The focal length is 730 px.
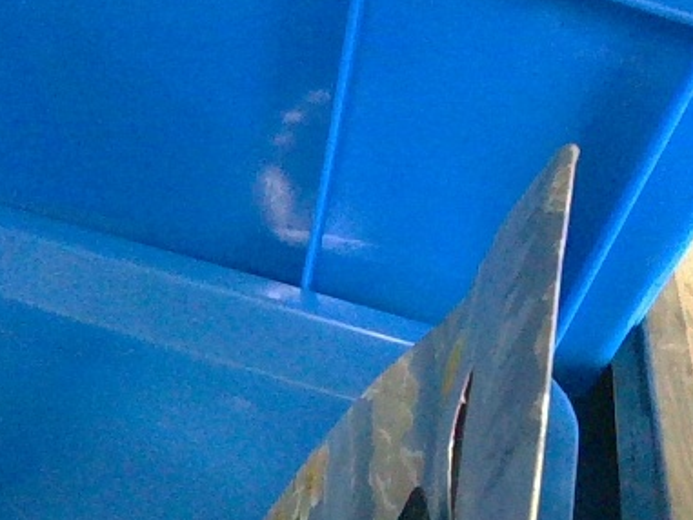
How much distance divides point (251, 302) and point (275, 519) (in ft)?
0.370

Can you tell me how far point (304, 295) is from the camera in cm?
28.5

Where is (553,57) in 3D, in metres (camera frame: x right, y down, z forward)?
(0.060, -0.058, 0.214)

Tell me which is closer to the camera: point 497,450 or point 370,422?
point 497,450

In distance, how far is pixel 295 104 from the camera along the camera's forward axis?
244 mm

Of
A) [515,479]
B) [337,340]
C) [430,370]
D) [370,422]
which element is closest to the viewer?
[515,479]

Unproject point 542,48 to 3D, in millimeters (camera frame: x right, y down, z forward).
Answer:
(57, -60, 213)

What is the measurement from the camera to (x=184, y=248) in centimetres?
29.4

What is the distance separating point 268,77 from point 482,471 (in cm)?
18.7

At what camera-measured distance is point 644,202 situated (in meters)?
0.235

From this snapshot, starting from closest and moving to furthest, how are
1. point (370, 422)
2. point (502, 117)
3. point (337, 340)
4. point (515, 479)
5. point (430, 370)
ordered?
1. point (515, 479)
2. point (430, 370)
3. point (370, 422)
4. point (502, 117)
5. point (337, 340)

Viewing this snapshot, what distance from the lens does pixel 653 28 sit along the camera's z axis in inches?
7.97

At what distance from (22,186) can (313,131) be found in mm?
128

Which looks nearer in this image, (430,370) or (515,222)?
(515,222)

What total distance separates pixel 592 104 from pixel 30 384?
216mm

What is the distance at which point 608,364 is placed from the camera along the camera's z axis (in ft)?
0.930

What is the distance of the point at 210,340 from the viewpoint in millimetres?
287

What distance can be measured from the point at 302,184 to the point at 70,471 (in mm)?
126

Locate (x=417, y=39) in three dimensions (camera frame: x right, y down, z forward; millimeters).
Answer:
(21, -64, 221)

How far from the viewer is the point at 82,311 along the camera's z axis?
29.5cm

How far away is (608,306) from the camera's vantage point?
0.865ft

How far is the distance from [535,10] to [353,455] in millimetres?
135

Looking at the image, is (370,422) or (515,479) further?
(370,422)
